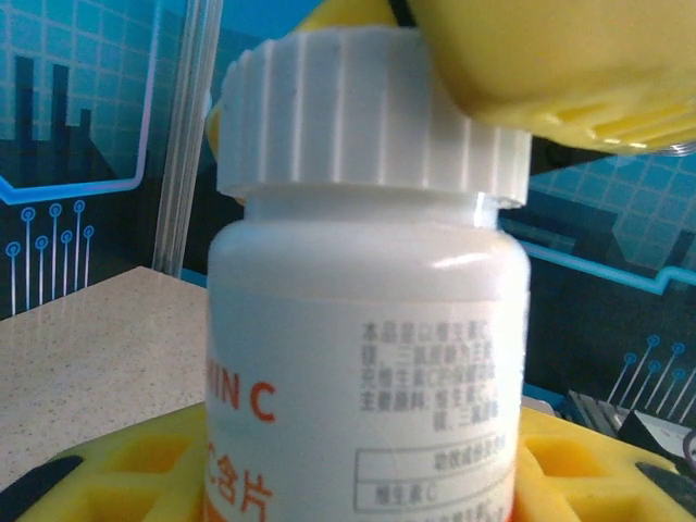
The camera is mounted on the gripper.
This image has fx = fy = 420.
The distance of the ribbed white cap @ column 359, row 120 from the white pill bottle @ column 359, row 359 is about 0.026 metres.
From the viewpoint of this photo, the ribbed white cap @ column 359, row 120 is 0.046 metres away.
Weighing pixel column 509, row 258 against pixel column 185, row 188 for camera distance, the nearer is pixel column 509, row 258.
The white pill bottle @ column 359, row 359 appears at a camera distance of 0.045 metres.
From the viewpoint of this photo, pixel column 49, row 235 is 0.525 metres away.
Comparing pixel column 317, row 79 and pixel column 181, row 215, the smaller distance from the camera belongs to pixel column 317, row 79.
